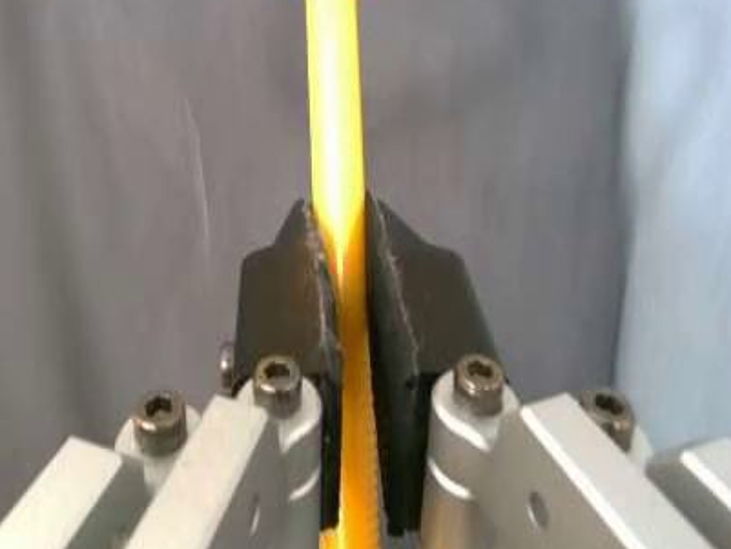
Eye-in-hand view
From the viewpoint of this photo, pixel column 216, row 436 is 7.3 centimeters away.
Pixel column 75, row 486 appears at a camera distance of 6.8 centimeters.
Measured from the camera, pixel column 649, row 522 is 6.7 centimeters away.
